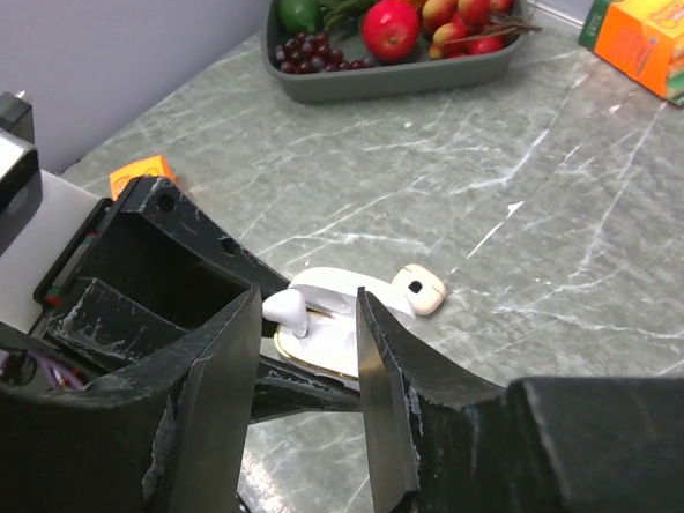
The fingertips would draw even with the earbud at (284,307) after a forward move of 16mm.
The horizontal offset in the image from the tool tip to the charging case at (328,350) is 8mm right.
For the fingers to line up with the earbud at (284,307), the hand should shift 10mm left.
